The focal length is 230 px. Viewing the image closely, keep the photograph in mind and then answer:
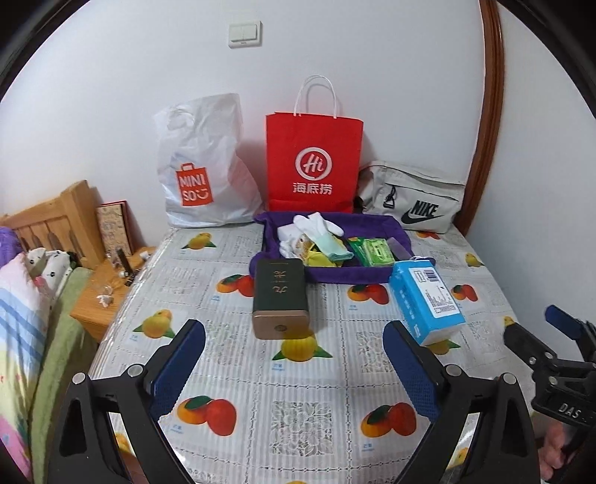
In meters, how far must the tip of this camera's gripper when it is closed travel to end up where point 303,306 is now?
0.19

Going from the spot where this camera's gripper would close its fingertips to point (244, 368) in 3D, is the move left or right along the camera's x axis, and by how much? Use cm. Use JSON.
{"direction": "left", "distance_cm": 7.1}

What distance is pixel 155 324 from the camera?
0.34m

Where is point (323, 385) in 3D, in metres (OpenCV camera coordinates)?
(0.041, 0.177, 0.282)

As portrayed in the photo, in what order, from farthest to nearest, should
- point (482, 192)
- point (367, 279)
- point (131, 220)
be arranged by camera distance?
point (131, 220)
point (482, 192)
point (367, 279)

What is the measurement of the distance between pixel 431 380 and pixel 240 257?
0.45 metres

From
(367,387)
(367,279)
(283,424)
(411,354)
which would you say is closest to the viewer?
(411,354)

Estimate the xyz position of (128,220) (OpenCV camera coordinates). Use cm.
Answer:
(-64.7, -14.7, 71.8)

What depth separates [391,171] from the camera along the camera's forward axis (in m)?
0.54

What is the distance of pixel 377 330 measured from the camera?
14.08 inches

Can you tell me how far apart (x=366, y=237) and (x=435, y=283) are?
233mm

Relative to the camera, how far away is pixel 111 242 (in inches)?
27.38

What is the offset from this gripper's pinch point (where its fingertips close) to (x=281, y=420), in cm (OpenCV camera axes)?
(-1.7, 17.4, 11.1)

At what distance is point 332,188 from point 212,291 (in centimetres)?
37.6

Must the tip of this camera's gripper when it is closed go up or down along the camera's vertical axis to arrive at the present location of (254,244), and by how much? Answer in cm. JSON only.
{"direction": "up", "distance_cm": 6.7}

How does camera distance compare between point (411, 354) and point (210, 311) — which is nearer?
point (411, 354)

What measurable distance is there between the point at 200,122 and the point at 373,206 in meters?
0.48

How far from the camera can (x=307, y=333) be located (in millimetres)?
351

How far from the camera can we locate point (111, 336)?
297 millimetres

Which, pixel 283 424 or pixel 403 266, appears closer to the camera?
pixel 283 424

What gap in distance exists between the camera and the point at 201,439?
0.678 feet

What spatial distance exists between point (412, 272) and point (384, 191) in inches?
11.08

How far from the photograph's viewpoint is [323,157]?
50.4cm

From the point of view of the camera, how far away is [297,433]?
22.7 centimetres

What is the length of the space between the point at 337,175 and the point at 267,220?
0.21 m

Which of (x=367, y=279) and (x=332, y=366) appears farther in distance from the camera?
(x=367, y=279)

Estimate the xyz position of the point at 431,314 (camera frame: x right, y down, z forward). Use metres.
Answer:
(0.217, 0.089, 0.309)
